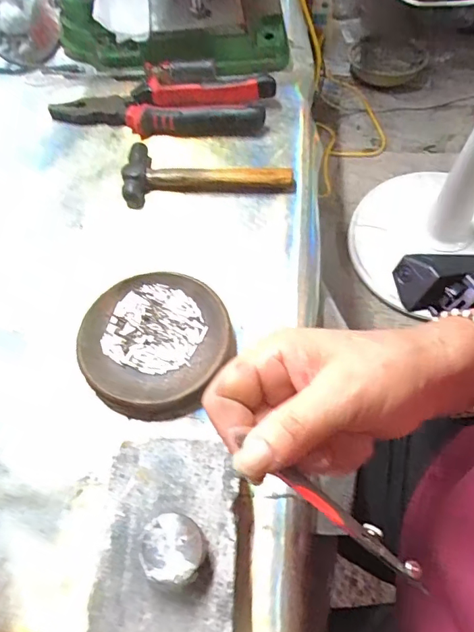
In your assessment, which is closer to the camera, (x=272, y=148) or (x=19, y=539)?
(x=19, y=539)

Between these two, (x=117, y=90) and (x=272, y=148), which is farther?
(x=117, y=90)

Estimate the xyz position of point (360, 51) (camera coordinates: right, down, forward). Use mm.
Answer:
(329, -702, 1309)

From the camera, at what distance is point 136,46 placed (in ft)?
1.756

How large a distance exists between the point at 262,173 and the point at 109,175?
0.147m

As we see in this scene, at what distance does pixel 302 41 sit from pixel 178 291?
400 millimetres

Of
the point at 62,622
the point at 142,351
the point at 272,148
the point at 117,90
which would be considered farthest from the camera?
the point at 117,90

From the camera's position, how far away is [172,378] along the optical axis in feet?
1.193

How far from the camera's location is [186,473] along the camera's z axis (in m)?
0.300

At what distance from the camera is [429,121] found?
126.1cm

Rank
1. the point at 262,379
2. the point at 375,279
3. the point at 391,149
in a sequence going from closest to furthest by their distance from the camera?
the point at 262,379, the point at 375,279, the point at 391,149

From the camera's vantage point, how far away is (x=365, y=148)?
1227mm

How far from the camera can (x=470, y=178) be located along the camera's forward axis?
1191mm

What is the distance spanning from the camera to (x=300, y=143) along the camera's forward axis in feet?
1.556

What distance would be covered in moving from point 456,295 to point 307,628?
223mm

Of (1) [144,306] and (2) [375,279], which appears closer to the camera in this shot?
(1) [144,306]

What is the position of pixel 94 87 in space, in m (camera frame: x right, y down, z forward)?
(-0.157, -0.251, 0.540)

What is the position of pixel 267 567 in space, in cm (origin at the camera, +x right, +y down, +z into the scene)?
(1.9, 15.9, 31.1)

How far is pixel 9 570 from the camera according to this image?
31.2 centimetres

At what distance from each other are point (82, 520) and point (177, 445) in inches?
3.33

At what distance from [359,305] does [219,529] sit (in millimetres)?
778

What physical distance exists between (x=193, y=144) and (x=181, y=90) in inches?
2.19

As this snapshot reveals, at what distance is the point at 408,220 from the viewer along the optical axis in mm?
1032
